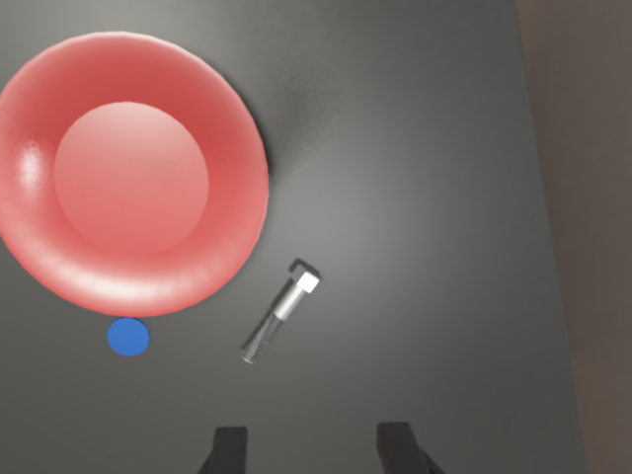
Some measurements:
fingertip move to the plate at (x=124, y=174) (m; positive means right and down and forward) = (-0.091, -0.042, 0.180)
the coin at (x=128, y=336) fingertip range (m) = 0.211
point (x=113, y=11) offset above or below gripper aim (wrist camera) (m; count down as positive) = -0.125
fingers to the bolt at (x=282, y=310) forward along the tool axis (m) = 0.169
